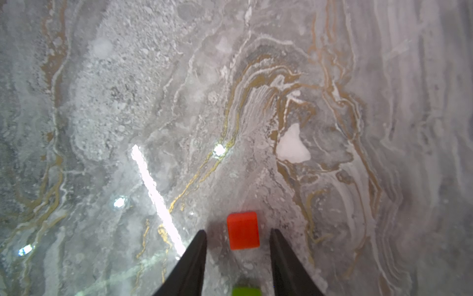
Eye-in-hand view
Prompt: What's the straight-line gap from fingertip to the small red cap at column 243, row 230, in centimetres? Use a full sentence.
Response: Measured at the fingertips, my distance to the small red cap at column 243, row 230 is 0.8 cm.

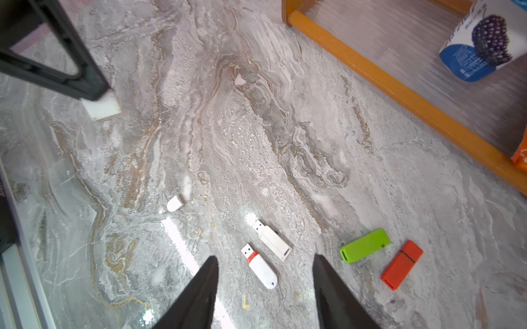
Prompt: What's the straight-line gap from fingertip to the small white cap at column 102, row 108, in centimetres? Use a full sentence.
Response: Measured at the fingertips, my distance to the small white cap at column 102, row 108 is 13.9 cm.

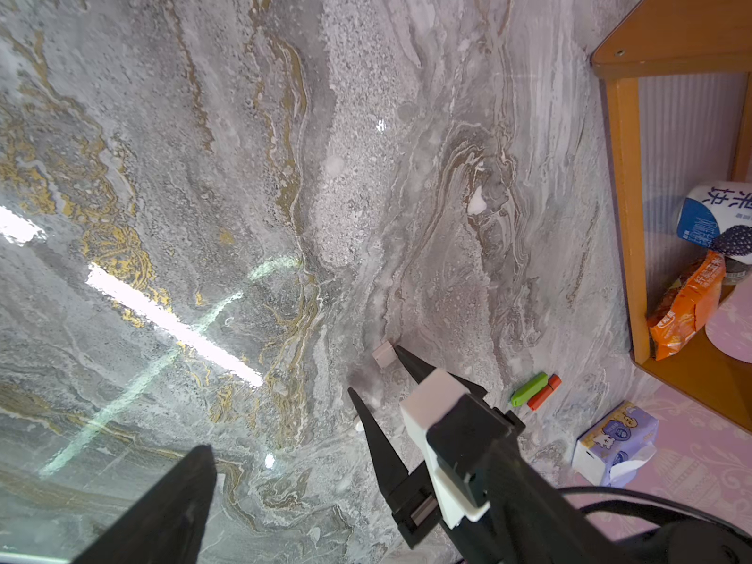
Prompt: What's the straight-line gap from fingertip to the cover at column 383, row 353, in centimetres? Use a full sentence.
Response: Measured at the fingertips, my distance to the cover at column 383, row 353 is 18.2 cm.

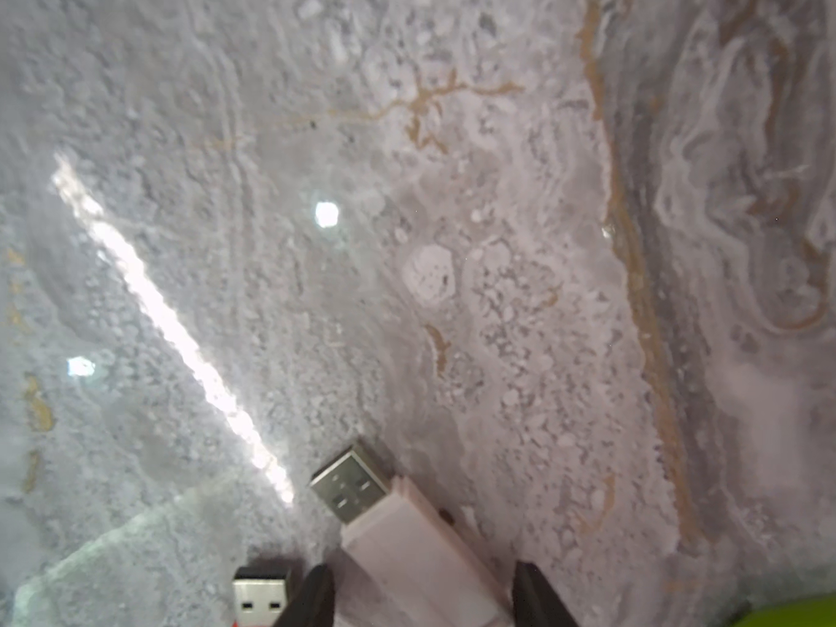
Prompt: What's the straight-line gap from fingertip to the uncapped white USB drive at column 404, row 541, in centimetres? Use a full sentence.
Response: Measured at the fingertips, my distance to the uncapped white USB drive at column 404, row 541 is 1.8 cm.

